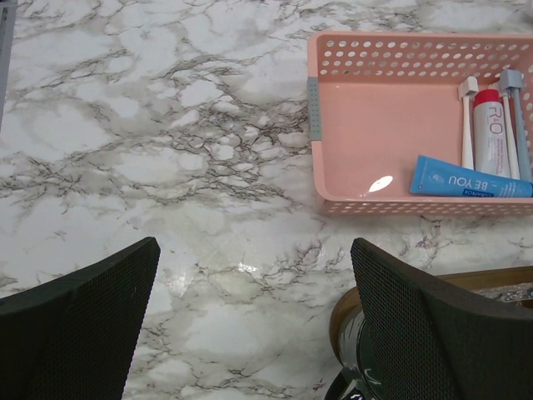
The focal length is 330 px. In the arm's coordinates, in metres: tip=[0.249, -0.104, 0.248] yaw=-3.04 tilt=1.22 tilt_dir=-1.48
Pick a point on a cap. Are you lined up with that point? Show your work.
Cap: pixel (489, 95)
Spot straight below the gripper: (257, 290)
Error right in the picture: about 0.297 m
Error up in the picture: about 0.242 m
Picture right, in the arm's axes = (cos(yaw), sin(yaw)) = (cos(-3.04), sin(-3.04)) = (-0.995, -0.101)
Picture up, in the arm's axes = (-sin(yaw), cos(yaw)) = (0.101, -0.995)
Move = error right * picture right + error up * picture up = 0.297 * (-0.995, -0.101) + 0.242 * (0.101, -0.995) = (-0.271, -0.271) m
New position = tip + move = (0.249, -0.104) + (-0.271, -0.271) = (-0.022, -0.375) m
Distance to move = sqrt((-0.271)^2 + (-0.271)^2) = 0.383 m
Lined up (within 0.02 m)? 0.383 >= 0.02, so no
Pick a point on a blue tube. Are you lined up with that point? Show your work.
Blue tube: pixel (437, 178)
Spot straight below the gripper: (257, 290)
Error right in the picture: about 0.213 m
Error up in the picture: about 0.127 m
Picture right, in the arm's axes = (cos(yaw), sin(yaw)) = (cos(-3.04), sin(-3.04)) = (-0.995, -0.101)
Picture up, in the arm's axes = (-sin(yaw), cos(yaw)) = (0.101, -0.995)
Move = error right * picture right + error up * picture up = 0.213 * (-0.995, -0.101) + 0.127 * (0.101, -0.995) = (-0.199, -0.148) m
New position = tip + move = (0.249, -0.104) + (-0.199, -0.148) = (0.050, -0.252) m
Distance to move = sqrt((-0.199)^2 + (-0.148)^2) = 0.248 m
Lined up (within 0.02 m)? 0.248 >= 0.02, so no
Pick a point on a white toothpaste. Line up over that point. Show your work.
White toothpaste: pixel (491, 160)
Spot straight below the gripper: (257, 290)
Error right in the picture: about 0.288 m
Error up in the picture: about 0.154 m
Picture right, in the arm's axes = (cos(yaw), sin(yaw)) = (cos(-3.04), sin(-3.04)) = (-0.995, -0.101)
Picture up, in the arm's axes = (-sin(yaw), cos(yaw)) = (0.101, -0.995)
Move = error right * picture right + error up * picture up = 0.288 * (-0.995, -0.101) + 0.154 * (0.101, -0.995) = (-0.271, -0.182) m
New position = tip + move = (0.249, -0.104) + (-0.271, -0.182) = (-0.022, -0.286) m
Distance to move = sqrt((-0.271)^2 + (-0.182)^2) = 0.326 m
Lined up before moving (within 0.02 m)? 0.326 >= 0.02, so no
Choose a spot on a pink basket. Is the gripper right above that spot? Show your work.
Pink basket: pixel (386, 107)
Spot straight below the gripper: (257, 290)
Error right in the picture: about 0.172 m
Error up in the picture: about 0.242 m
Picture right, in the arm's axes = (cos(yaw), sin(yaw)) = (cos(-3.04), sin(-3.04)) = (-0.995, -0.101)
Picture up, in the arm's axes = (-sin(yaw), cos(yaw)) = (0.101, -0.995)
Move = error right * picture right + error up * picture up = 0.172 * (-0.995, -0.101) + 0.242 * (0.101, -0.995) = (-0.147, -0.258) m
New position = tip + move = (0.249, -0.104) + (-0.147, -0.258) = (0.102, -0.362) m
Distance to move = sqrt((-0.147)^2 + (-0.258)^2) = 0.297 m
Lined up (within 0.02 m)? 0.297 >= 0.02, so no
